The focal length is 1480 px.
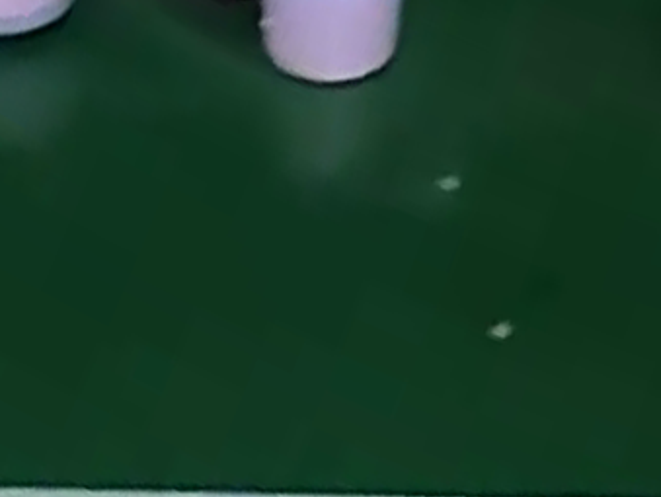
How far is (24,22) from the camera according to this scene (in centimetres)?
61.5

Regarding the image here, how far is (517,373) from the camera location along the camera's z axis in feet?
2.115

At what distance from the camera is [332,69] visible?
0.612m

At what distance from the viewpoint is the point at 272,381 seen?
67.0 centimetres

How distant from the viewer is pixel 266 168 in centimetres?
65.7

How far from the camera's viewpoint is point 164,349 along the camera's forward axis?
2.205ft

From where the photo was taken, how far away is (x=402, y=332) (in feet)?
2.161

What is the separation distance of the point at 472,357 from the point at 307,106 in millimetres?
132

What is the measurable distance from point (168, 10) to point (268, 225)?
4.05 inches

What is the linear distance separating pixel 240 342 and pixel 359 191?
0.088 m

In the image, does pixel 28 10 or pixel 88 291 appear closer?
pixel 28 10

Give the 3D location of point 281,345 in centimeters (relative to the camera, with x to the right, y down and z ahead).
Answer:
(-2.2, 4.4, 66.9)

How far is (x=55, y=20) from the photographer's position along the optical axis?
636mm

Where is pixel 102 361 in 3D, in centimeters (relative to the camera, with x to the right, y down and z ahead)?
(-10.5, 5.2, 67.9)

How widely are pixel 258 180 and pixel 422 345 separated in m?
0.103

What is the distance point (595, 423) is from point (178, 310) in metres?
0.192

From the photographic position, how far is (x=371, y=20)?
601mm

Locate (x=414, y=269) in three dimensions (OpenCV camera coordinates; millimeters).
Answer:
(37, 10, 654)

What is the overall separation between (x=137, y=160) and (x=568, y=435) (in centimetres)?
22.4
